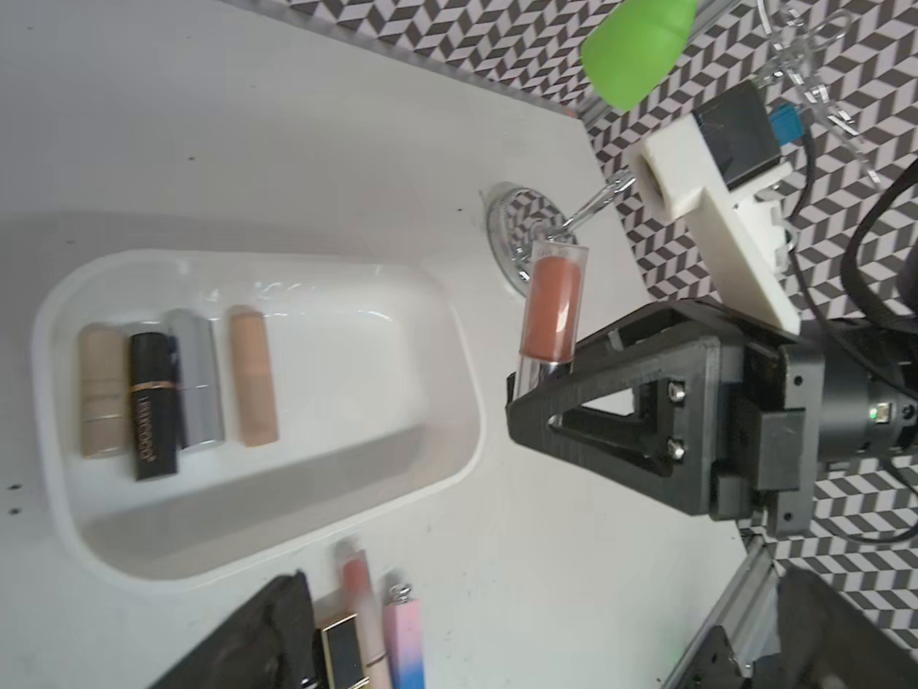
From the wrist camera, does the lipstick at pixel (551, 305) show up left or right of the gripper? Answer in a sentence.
To grasp the lipstick at pixel (551, 305), the jaws have to slide right.
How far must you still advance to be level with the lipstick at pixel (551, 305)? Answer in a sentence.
Along the gripper's pointing direction, the lipstick at pixel (551, 305) lies ahead of the fingertips by 10.4 cm.
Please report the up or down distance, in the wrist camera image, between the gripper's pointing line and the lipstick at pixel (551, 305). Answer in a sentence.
In the wrist camera image, the vertical offset of the lipstick at pixel (551, 305) from the gripper's pointing line is 0.4 cm up.
